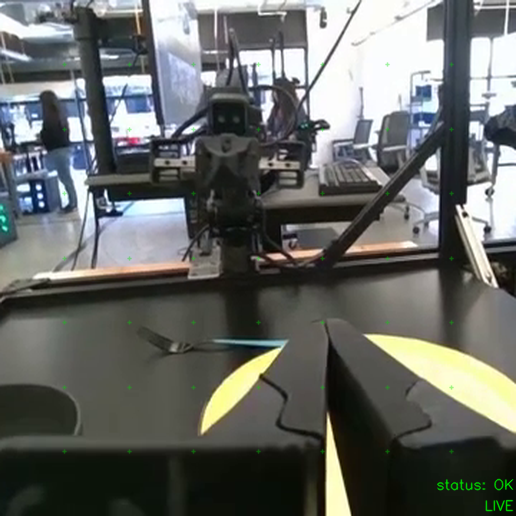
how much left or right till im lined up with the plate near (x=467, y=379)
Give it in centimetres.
15.3 centimetres right
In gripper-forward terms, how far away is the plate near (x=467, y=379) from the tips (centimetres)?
25.7 centimetres
